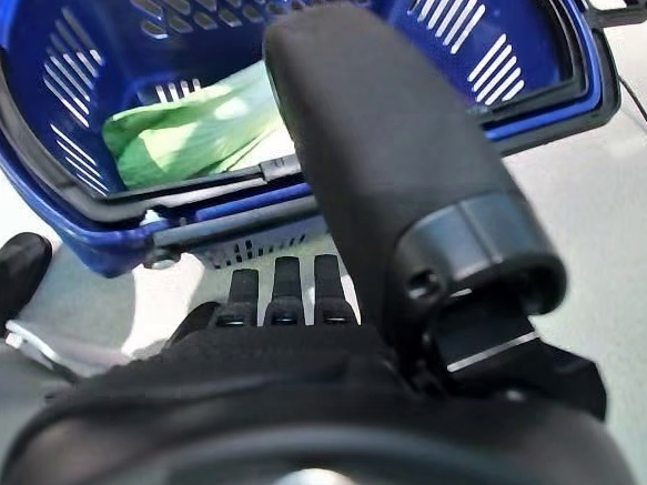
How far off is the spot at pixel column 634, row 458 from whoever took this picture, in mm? It's about 494 mm away.
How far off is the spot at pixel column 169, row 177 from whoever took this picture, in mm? It's about 361 mm away.
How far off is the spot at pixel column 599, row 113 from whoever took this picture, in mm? It's about 256 mm away.
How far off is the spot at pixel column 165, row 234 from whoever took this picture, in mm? It's about 194 mm away.
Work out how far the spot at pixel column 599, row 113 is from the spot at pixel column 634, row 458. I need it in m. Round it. The distance is about 0.54 m.
